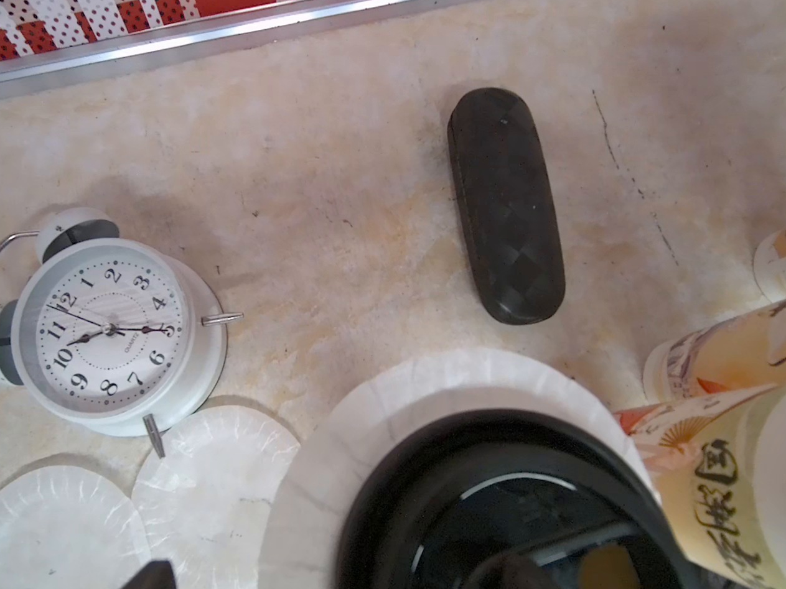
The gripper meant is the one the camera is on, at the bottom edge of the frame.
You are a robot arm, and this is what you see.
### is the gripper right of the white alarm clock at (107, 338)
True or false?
true

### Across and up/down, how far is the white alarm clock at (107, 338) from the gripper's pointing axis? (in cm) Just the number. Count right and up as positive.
-13.5, -2.1

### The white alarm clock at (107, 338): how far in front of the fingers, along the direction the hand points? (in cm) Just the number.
16.1

